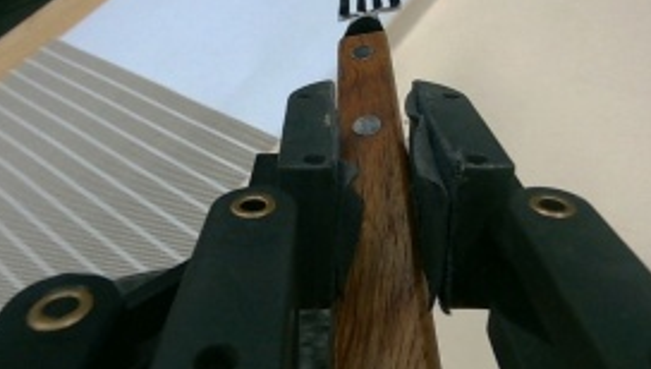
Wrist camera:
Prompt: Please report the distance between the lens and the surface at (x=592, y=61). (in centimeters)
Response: ~25 cm.

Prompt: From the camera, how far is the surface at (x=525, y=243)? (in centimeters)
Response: ~7 cm.

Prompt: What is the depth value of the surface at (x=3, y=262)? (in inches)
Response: ~10 in.

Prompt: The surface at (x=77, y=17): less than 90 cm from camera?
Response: Yes.

